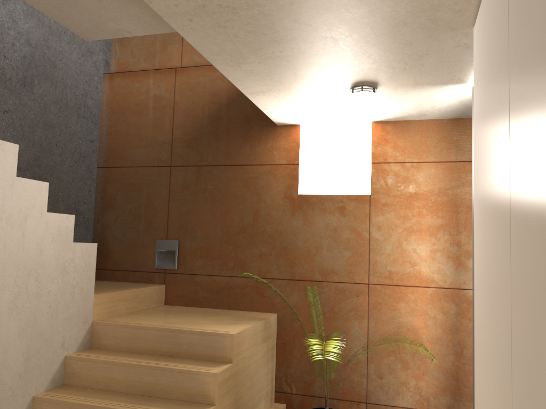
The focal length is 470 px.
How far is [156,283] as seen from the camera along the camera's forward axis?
4272mm

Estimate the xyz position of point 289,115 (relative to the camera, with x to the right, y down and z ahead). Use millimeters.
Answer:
(130, -708, 3772)

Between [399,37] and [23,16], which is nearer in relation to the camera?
[399,37]

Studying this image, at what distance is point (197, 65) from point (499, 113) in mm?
3454

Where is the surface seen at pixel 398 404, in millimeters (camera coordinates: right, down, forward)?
(954, 1527, 3607)

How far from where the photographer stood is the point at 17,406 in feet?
8.72

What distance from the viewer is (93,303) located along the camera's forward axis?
3.28 meters

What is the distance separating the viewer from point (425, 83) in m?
2.93

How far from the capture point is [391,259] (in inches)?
146

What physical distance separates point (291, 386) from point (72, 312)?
1.82m

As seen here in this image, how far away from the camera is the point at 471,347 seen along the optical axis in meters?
3.50

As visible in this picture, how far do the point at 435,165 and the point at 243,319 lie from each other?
190 cm

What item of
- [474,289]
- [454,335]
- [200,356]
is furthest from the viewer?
[454,335]

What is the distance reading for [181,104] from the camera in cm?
437

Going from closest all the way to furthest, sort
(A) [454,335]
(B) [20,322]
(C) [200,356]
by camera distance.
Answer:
(B) [20,322]
(C) [200,356]
(A) [454,335]

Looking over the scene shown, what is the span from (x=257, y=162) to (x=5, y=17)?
2204 millimetres

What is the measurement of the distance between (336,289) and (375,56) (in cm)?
195

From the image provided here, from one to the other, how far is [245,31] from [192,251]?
236 cm

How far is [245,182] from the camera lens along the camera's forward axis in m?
4.12

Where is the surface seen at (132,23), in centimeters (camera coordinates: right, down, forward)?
(-86, -112, 291)

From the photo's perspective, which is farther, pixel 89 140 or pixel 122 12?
pixel 89 140

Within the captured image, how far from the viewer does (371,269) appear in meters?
3.76

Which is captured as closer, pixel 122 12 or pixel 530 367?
pixel 530 367
